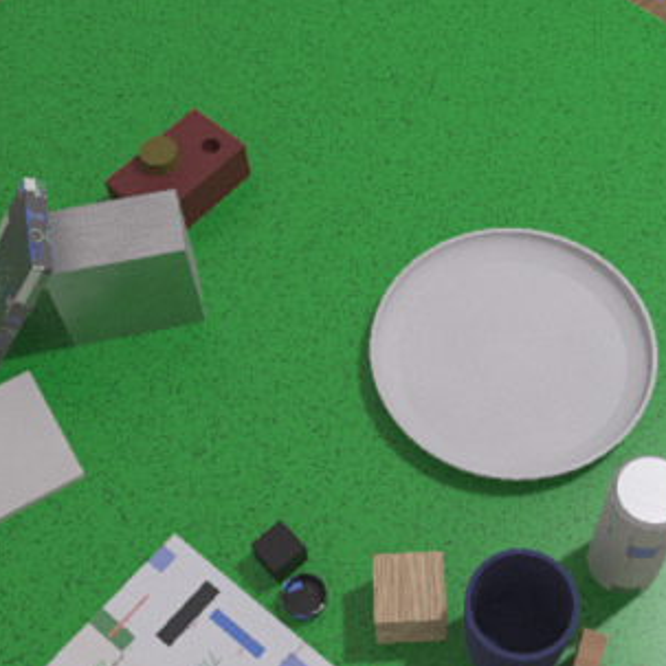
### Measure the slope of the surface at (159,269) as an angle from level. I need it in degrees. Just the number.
90

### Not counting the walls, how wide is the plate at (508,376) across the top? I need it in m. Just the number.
0.218

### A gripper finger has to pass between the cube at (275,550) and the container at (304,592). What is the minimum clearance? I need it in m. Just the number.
0.006

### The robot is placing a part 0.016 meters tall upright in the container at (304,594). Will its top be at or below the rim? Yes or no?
no

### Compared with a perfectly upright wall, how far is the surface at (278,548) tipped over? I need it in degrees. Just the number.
89

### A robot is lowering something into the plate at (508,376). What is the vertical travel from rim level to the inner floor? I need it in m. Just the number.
0.018

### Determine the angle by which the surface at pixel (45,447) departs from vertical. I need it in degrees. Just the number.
90

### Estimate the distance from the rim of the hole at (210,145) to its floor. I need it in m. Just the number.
0.013

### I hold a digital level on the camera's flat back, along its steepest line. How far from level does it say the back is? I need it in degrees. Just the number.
30

